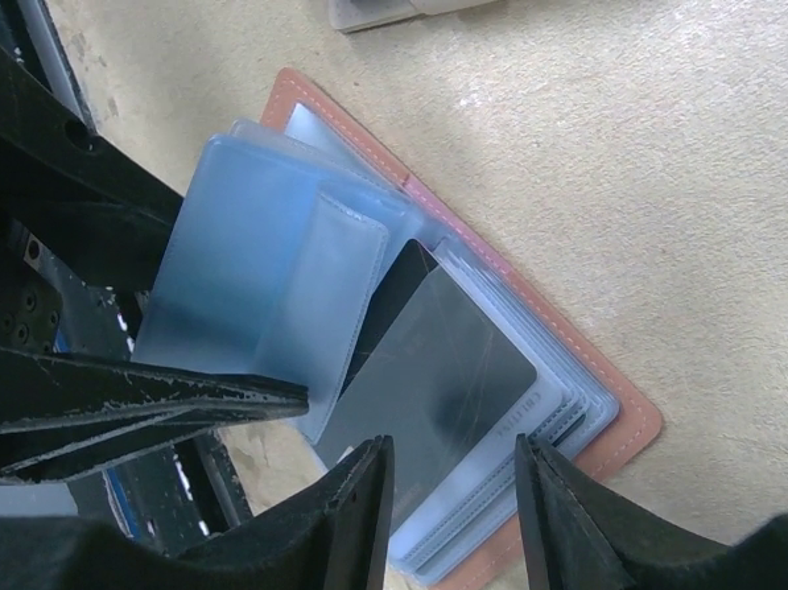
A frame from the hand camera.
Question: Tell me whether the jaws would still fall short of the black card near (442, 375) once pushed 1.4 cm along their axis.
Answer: yes

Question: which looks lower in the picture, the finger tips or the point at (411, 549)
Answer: the point at (411, 549)

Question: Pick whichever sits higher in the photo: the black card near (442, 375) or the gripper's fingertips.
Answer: the black card near (442, 375)

